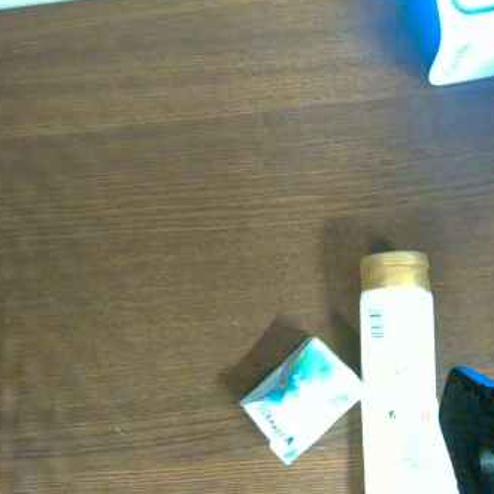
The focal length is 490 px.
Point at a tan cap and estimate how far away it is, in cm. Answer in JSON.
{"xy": [394, 269], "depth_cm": 35.1}
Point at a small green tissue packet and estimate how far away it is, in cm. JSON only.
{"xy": [309, 391], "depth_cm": 33.4}
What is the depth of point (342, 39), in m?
0.453
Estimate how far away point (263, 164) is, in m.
0.422
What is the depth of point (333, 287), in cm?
38.8
